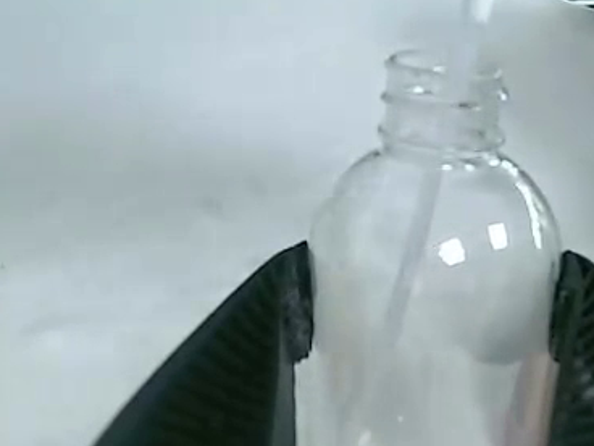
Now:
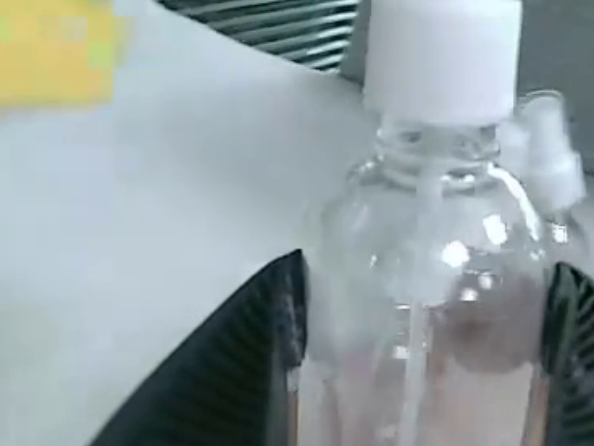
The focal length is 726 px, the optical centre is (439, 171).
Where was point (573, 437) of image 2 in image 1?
on the gripper
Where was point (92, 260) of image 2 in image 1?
[353, 157]
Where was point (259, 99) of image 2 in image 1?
[508, 35]
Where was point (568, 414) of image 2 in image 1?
on the gripper
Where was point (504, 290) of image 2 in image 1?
moved
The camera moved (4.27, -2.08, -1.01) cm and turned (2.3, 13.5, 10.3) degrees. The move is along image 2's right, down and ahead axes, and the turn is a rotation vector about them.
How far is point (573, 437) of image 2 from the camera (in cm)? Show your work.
Match in image 1: it moves with the camera, so can't triangulate
Estimated depth ≈ 9.0 cm
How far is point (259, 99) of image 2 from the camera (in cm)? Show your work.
Match in image 1: (508, 35)
Lens distortion: small
Corrected for the turn = (508, 35) rotated by (-2.3, -13.5, -10.3) degrees = (314, 69)
Disparity in x = 314 - 259 = 55 px
Pixels from centre = 314 - 439 = -125 px
Depth = (focal length × move right - pixels from centre × move ahead) / disparity = (726 × 4.27 - (-125) × (-1.01)) / 55 = (3100.02 - 126.25) / 55 = 2973.77 / 55 = 54.1 cm
